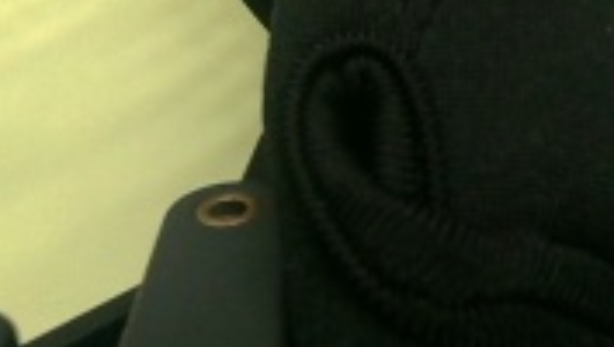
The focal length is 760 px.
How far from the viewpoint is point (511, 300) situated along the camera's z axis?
0.209ft

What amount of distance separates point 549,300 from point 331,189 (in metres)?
0.021

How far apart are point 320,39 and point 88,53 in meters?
0.223

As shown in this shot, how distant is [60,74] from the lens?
275 millimetres

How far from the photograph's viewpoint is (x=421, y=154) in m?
0.065

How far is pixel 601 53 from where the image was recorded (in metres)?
0.066

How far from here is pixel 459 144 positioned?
6.5 cm

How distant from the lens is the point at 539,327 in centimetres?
6.3

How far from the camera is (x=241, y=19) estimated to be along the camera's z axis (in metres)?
0.271

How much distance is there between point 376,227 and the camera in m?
0.066

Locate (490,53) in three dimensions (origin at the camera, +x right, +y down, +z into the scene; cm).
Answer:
(1.6, -1.1, 6.5)

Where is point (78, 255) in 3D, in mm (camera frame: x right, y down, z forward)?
(-69, 25, 251)

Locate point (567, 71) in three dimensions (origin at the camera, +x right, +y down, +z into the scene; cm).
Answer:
(2.4, -0.9, 6.5)

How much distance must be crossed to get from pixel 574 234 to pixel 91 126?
223mm

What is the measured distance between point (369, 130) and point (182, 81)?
20.5 cm

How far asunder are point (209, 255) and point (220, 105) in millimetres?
188

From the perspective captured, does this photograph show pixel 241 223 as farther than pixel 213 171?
No

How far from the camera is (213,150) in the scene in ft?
0.836
